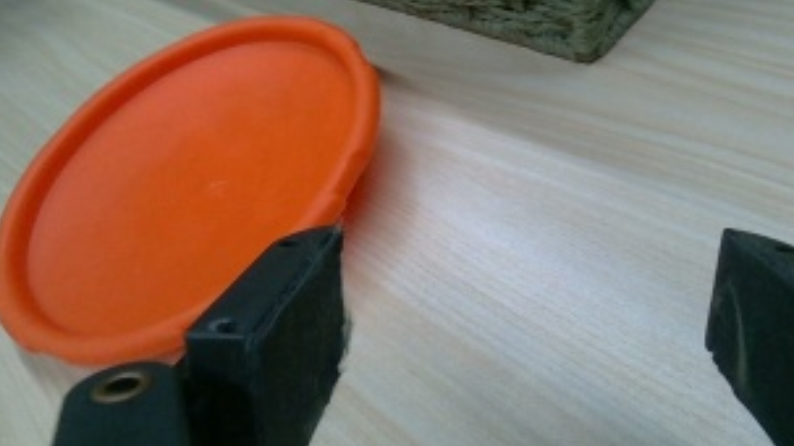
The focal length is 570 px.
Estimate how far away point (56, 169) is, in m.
0.231
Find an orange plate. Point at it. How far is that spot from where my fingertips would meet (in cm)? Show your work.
Where the fingertips would meet: pixel (515, 264), depth: about 11.2 cm
Orange plate: pixel (208, 158), depth: about 22.5 cm
Ahead = object depth - fingertip depth = 22.5 - 11.2 = 11.3 cm
Right of the fingertips: about -11.2 cm
Down from the fingertips: about -3.3 cm
Straight-line distance = sqrt(ahead^2 + right^2 + down^2) = sqrt(11.3^2 + (-11.2)^2 + (-3.3)^2) = 16.2 cm
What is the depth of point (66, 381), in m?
0.183
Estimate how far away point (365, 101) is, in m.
0.189
